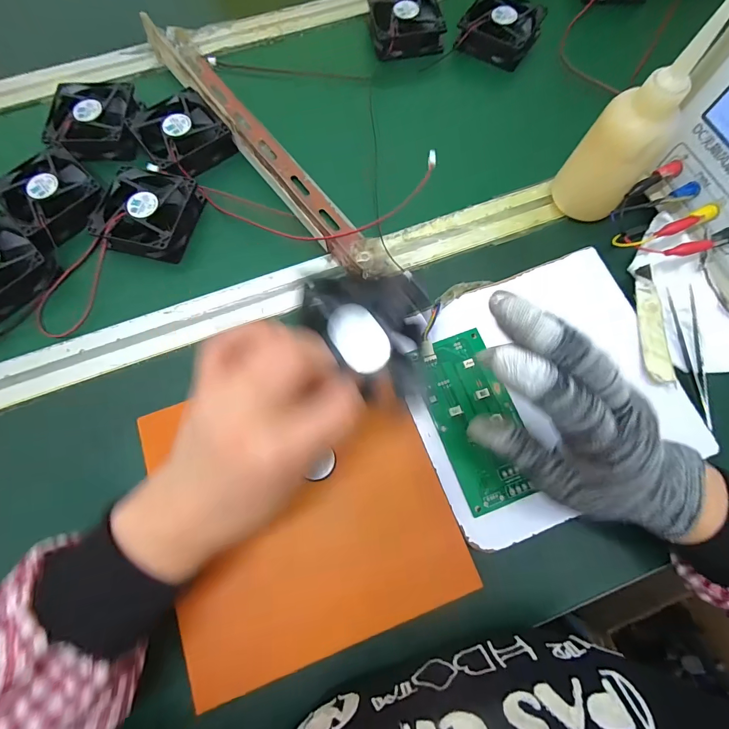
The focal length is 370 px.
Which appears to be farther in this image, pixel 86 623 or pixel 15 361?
pixel 15 361

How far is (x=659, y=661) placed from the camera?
2.420 ft

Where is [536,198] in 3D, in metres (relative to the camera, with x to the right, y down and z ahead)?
(0.173, -0.167, 0.375)

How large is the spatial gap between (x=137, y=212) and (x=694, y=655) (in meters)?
1.14

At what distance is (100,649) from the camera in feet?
0.61

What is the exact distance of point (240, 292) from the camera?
1.134 feet

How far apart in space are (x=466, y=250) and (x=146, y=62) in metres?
0.43

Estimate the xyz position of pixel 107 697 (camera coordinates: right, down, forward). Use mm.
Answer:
(-139, 180, 201)

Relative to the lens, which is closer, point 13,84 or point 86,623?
point 86,623

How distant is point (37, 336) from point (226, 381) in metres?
0.27

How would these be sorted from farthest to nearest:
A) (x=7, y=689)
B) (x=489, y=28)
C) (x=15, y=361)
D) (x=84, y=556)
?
1. (x=489, y=28)
2. (x=15, y=361)
3. (x=84, y=556)
4. (x=7, y=689)

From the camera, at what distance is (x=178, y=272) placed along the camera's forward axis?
366mm

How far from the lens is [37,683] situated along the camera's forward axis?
0.575ft

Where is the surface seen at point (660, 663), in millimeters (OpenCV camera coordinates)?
(585, 590, 735)

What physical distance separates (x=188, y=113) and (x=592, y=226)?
1.376 ft

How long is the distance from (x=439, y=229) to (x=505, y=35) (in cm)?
25.7

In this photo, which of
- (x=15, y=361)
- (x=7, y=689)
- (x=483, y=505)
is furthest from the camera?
(x=15, y=361)

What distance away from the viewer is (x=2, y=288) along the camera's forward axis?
33.1 cm

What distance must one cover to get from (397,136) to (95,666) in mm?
592

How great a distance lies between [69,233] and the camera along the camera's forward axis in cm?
35.9

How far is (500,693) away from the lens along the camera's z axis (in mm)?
198

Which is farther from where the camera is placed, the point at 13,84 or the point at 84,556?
the point at 13,84

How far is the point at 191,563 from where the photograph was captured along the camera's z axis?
19.5 centimetres
